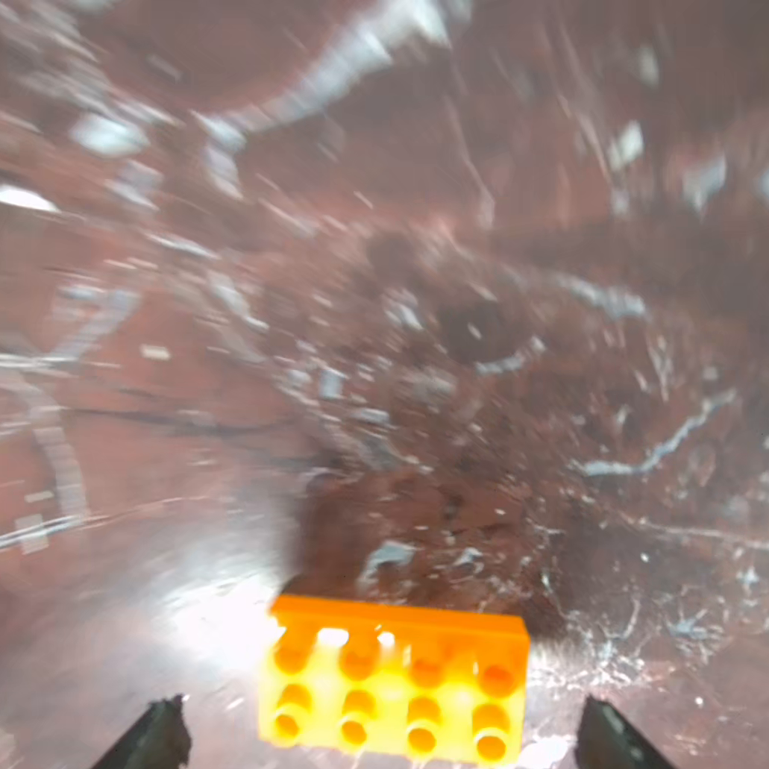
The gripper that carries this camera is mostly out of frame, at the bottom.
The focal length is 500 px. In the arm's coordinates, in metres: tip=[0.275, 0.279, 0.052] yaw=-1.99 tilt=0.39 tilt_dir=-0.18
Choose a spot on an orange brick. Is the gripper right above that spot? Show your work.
Orange brick: at (382, 679)
Where the gripper would land: (388, 671)
Offset right in the image ≈ -0.001 m
Offset up in the image ≈ -0.002 m
Image right, in the arm's axes = (cos(yaw), sin(yaw)) = (cos(-1.99), sin(-1.99)) = (-0.407, -0.913)
Image up, in the arm's axes = (-sin(yaw), cos(yaw)) = (0.913, -0.407)
Move = offset right × image right + offset up × image up = -0.001 × (-0.407, -0.913) + (-0.002) × (0.913, -0.407) = (-0.001, 0.002) m
New position = tip + move = (0.275, 0.279) + (-0.001, 0.002) = (0.274, 0.281) m
Distance to move = √((-0.001)² + 0.002²) = 0.002 m
Lined up (within 0.02 m)? 0.002 < 0.02, so yes
